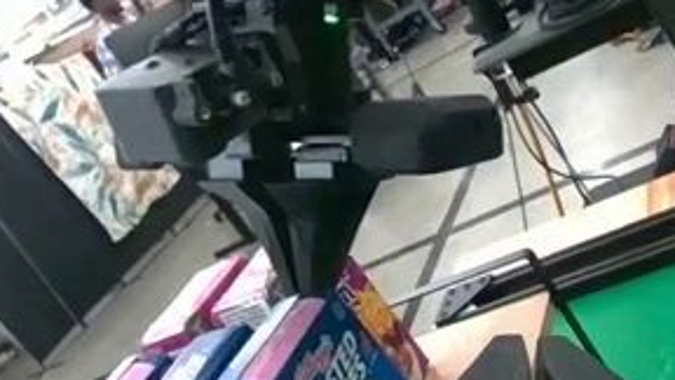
> From the camera, how far is point 491,324?
Approximately 0.47 m.
> What depth would a depth sensor at the camera report for point 160,259?
Approximately 5.79 m.
> So how far away from us is point 641,336 in this picture?
Approximately 0.60 m.
